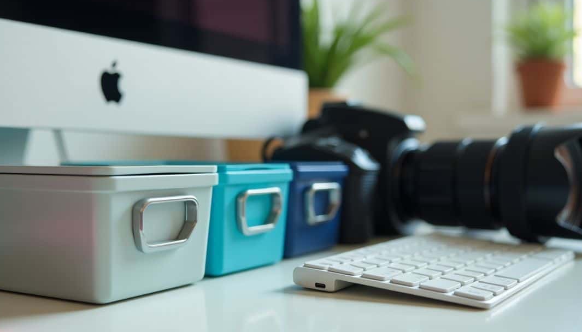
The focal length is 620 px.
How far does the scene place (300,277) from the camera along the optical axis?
1.66 feet

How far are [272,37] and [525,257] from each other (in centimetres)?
48

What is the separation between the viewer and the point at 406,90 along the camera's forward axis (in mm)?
1829

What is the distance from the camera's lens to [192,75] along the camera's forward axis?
75 centimetres

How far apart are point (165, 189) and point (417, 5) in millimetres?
1518

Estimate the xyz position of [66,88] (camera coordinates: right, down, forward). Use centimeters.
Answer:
(-22, -7, 59)

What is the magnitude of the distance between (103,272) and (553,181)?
503mm

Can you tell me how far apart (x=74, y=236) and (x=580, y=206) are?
62 cm

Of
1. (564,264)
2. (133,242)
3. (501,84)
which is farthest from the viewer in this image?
(501,84)

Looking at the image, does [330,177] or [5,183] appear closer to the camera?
[5,183]

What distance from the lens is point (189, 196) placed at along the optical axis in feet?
1.54

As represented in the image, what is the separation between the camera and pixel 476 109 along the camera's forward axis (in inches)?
67.6

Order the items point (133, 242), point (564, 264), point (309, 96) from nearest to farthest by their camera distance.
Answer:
point (133, 242) → point (564, 264) → point (309, 96)

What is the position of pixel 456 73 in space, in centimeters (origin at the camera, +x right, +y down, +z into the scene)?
(46, -26, 175)

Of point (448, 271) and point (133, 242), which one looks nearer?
point (133, 242)

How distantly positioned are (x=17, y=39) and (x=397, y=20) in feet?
4.41

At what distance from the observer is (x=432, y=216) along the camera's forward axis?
810mm

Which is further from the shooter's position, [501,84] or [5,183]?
[501,84]

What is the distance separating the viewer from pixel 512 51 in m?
1.78

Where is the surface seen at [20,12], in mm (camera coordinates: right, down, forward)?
(-246, -140, 556)

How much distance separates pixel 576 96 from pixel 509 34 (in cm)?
25

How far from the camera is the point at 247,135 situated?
0.85 meters

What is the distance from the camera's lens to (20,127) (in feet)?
1.82
